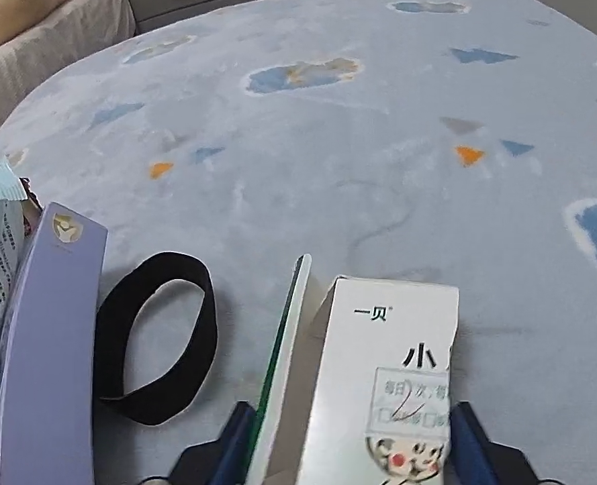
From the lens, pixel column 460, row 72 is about 25.9 centimeters away.
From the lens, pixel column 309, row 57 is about 30.6 centimeters away.
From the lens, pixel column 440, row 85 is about 24.8 centimeters away.
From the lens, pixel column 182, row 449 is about 12.0 centimeters away.
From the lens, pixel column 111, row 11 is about 107.8 centimeters away.
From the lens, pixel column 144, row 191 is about 22.0 centimeters away.
